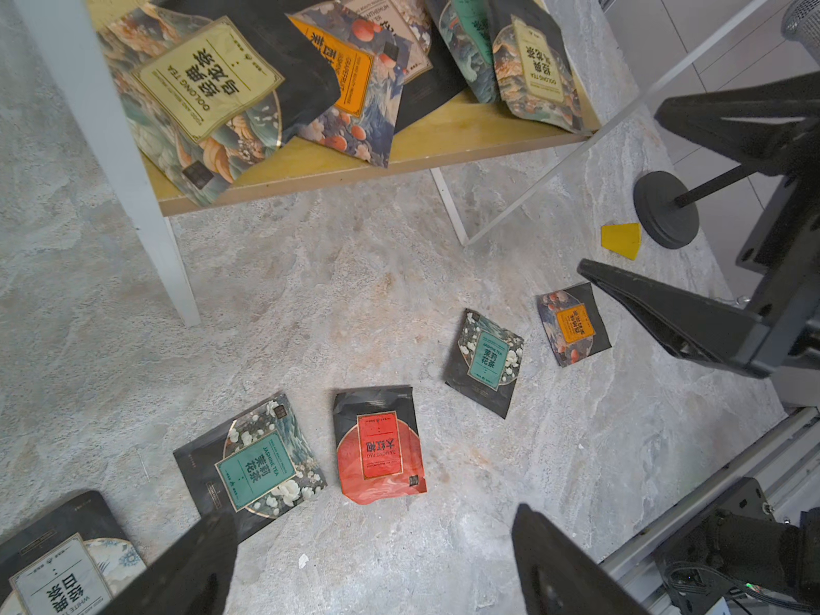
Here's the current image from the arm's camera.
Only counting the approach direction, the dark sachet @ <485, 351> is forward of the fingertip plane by 9.5 in.
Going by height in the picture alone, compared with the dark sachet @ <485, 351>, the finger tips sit lower.
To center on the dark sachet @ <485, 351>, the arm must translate right.
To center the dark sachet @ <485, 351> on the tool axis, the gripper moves 4.4 in to the right and 3.6 in down.
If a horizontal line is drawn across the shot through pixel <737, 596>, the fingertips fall above it.
